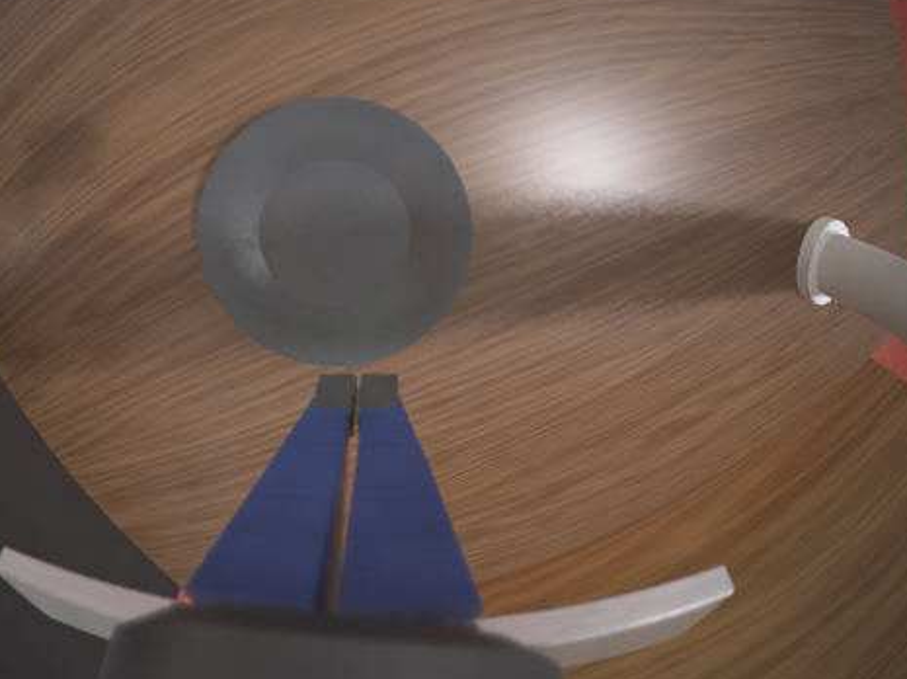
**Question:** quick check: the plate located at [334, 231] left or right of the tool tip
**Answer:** left

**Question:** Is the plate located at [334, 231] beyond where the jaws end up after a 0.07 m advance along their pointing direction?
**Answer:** yes

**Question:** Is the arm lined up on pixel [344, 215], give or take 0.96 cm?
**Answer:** no

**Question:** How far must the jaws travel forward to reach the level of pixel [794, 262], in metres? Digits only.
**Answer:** 0.192

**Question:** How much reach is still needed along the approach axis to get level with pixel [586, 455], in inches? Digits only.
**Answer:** 6.1

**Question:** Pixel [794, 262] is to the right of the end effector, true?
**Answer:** yes

